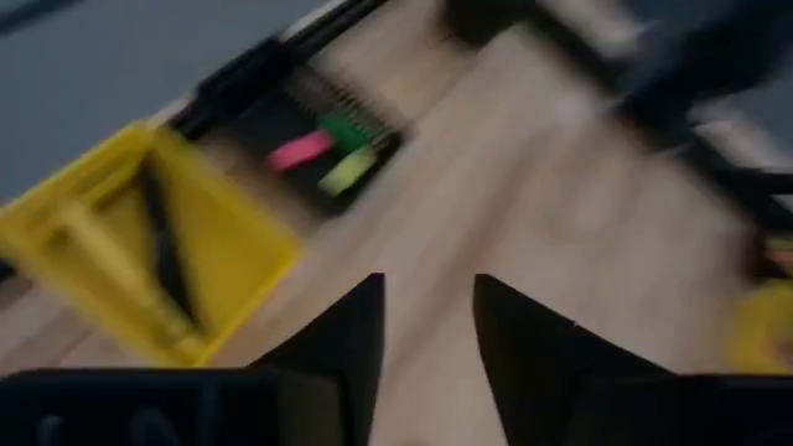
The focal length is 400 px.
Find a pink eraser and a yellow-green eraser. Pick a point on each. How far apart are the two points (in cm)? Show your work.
Pink eraser: at (299, 149), depth: about 35.2 cm
Yellow-green eraser: at (350, 170), depth: about 35.9 cm
Offset across the image: about 4.7 cm
Depth offset = 35.9 - 35.2 = 0.7 cm
Total distance = sqrt(offset across the image^2 + depth offset^2) = sqrt(4.7^2 + 0.7^2) = 4.8 cm
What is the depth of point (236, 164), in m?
0.337
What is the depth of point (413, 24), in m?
0.462
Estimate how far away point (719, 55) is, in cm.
46.1
